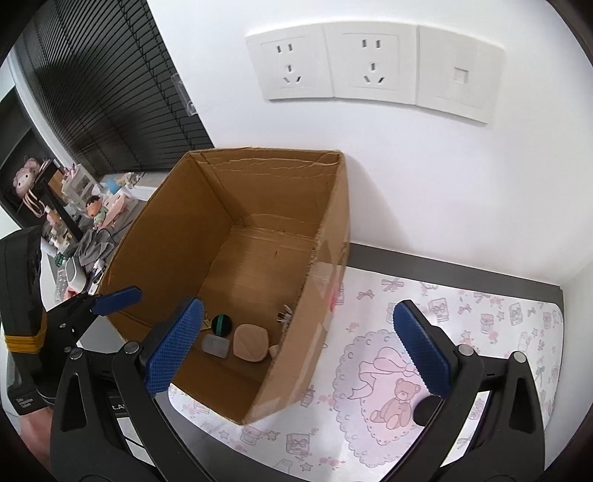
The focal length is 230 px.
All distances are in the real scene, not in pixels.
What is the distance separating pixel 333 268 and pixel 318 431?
0.269m

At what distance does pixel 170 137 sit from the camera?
1.415 feet

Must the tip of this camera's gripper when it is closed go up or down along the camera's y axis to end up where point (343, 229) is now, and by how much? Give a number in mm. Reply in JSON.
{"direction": "up", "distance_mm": 44}

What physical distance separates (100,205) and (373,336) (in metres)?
1.086

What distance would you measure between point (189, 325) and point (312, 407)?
31.0 cm

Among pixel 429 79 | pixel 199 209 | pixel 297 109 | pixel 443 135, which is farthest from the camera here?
pixel 199 209

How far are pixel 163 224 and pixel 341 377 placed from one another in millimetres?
381

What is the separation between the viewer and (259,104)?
9.94 inches

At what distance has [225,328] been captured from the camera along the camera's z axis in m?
0.371

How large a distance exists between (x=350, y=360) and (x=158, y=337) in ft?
1.072

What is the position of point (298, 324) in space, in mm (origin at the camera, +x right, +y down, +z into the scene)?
(3, 71, 174)

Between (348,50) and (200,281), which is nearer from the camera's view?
(348,50)

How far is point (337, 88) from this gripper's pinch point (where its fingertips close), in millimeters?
204

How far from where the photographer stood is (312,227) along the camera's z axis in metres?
0.425

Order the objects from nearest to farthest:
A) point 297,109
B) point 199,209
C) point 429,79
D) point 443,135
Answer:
1. point 429,79
2. point 443,135
3. point 297,109
4. point 199,209

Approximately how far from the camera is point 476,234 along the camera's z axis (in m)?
0.283

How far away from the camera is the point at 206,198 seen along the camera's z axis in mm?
420

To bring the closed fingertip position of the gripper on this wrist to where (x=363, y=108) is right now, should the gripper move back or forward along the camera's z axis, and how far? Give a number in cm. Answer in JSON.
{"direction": "forward", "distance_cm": 8.2}

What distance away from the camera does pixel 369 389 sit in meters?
0.285

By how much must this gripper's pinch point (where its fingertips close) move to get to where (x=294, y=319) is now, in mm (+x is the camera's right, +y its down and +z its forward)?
(-2, 26, 33)

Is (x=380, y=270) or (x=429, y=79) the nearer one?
(x=429, y=79)

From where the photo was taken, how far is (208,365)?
0.299 metres

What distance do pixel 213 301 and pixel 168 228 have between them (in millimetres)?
168

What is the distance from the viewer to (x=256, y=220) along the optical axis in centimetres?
47.7

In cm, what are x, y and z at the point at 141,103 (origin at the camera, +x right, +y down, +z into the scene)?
(-33.8, -29.0, 35.8)

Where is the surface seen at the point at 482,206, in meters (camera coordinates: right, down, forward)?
(0.260, -0.040, 0.238)

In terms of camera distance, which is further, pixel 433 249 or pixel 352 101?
pixel 433 249
